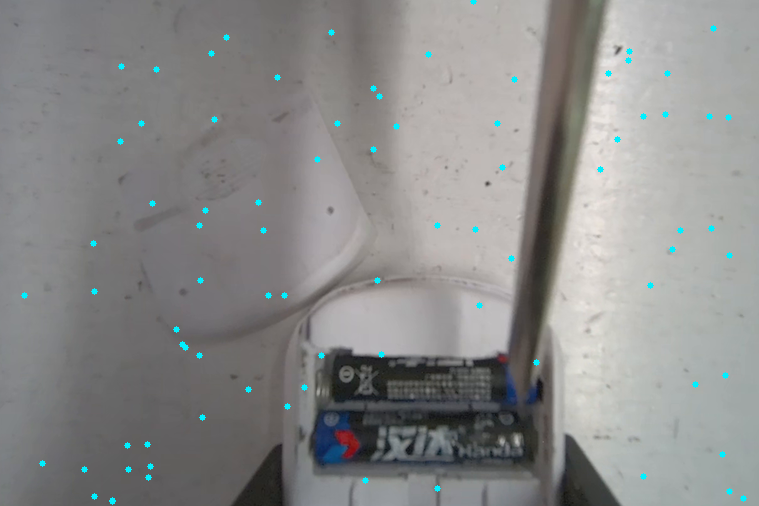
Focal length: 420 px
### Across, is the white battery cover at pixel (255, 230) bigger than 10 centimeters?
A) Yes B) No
B)

